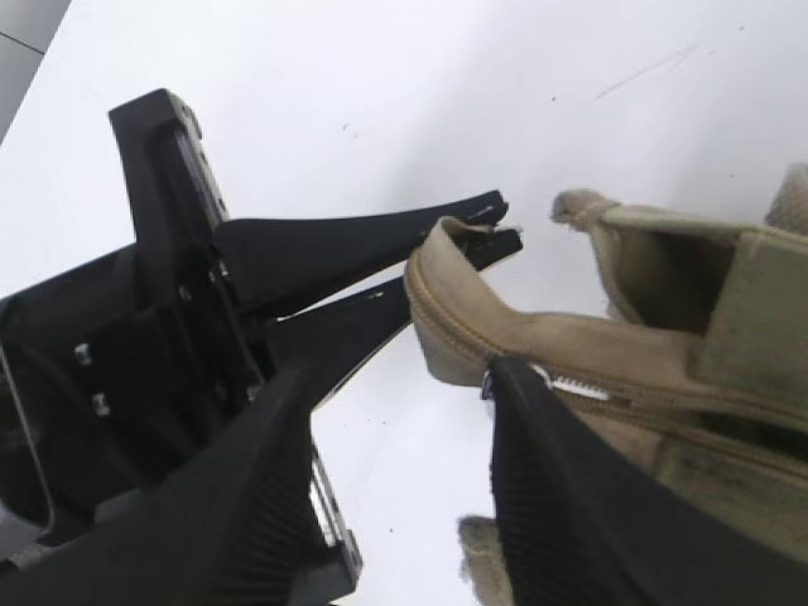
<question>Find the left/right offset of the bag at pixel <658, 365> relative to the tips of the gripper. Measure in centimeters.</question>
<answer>5.2 cm right</answer>
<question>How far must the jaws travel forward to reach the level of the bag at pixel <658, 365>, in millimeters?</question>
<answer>6 mm</answer>
